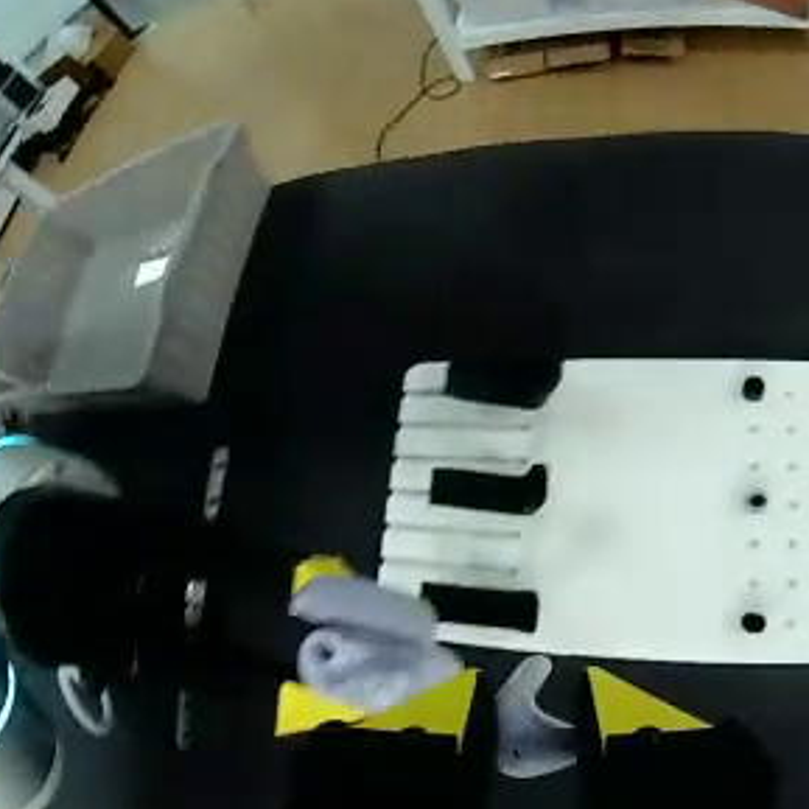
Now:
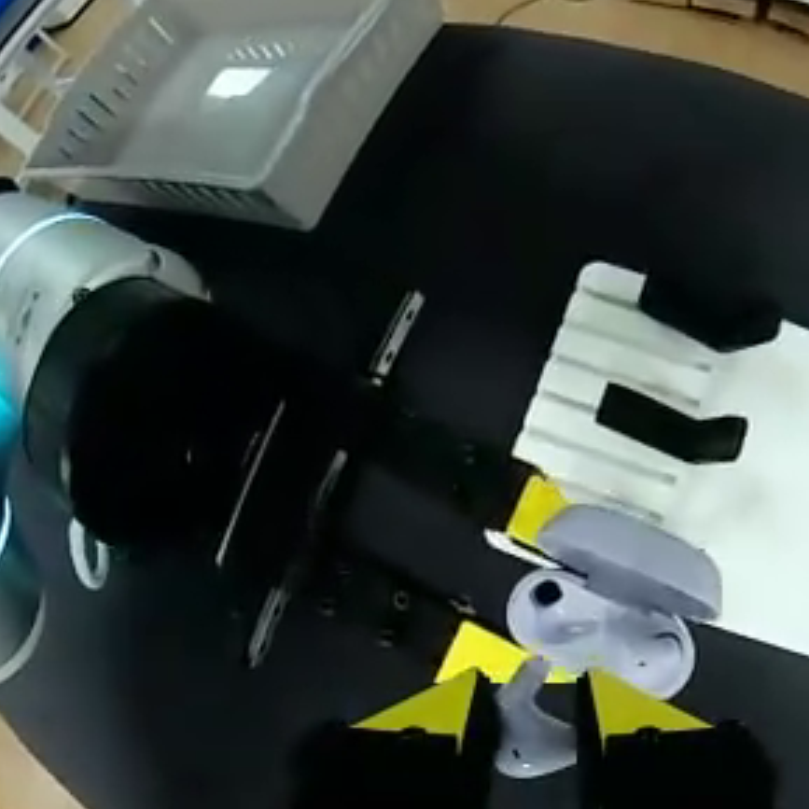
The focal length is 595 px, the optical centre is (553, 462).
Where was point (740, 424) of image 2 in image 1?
[541, 469]
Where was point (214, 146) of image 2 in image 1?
[110, 352]
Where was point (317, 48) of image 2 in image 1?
[171, 245]
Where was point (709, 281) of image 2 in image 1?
[519, 346]
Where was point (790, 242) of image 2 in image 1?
[587, 282]
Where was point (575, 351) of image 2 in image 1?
[414, 447]
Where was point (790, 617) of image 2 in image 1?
[662, 630]
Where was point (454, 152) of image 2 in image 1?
[297, 303]
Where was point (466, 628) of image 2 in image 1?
[290, 691]
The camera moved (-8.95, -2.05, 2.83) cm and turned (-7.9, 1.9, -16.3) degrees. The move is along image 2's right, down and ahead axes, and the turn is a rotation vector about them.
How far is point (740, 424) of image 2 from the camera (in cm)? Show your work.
In image 1: (541, 469)
Lens distortion: small
Corrected for the turn = (541, 469) rotated by (7.9, -1.9, 16.3) degrees = (531, 381)
Parallax in x = 531 - 740 = -209 px
Pixels from centre = 531 - 553 = -22 px
Depth = (focal length · move right - pixels from centre · move ahead) / parallax = (595 · (-8.95) - (-22) · 2.83) / (-209) = (-5325.25 - (-62.26)) / (-209) = -5262.99 / (-209) = 25.2 cm
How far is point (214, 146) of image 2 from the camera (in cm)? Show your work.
In image 1: (110, 352)
Lens distortion: too large to triangulate
Depth ≈ 37.1 cm
